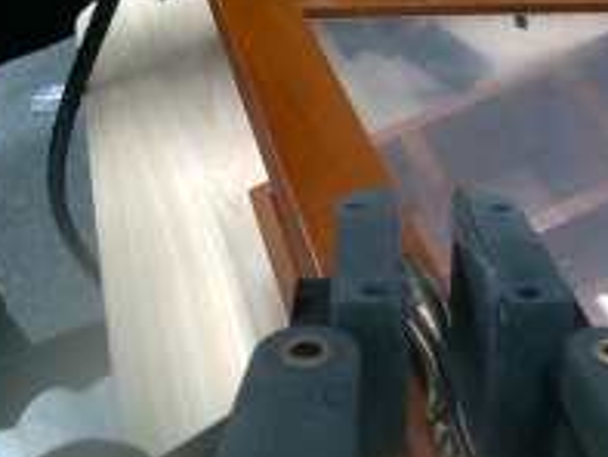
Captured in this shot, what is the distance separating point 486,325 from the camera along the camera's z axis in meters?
0.081

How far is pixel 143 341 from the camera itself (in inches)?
11.85

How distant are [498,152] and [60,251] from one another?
1.226 m

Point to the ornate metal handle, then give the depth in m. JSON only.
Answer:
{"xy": [452, 427], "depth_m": 0.096}

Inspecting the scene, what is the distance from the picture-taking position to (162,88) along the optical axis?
403mm

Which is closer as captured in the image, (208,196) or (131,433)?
(131,433)

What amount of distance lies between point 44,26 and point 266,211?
1284mm

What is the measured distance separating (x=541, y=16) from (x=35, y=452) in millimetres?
331

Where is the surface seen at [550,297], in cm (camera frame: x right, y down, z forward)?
(2.9, 0.8, 7.6)

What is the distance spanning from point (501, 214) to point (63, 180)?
15.72 inches

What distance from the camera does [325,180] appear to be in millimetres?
171

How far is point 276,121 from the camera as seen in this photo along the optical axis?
7.30 inches

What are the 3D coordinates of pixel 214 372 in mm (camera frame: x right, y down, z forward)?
(-36, 58, 281)

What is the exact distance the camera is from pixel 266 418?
6.3 cm

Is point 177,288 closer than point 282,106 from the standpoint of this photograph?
No

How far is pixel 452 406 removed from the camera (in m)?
0.097

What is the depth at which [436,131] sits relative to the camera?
0.665 feet

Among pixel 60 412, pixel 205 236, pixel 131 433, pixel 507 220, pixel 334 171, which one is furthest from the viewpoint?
pixel 60 412
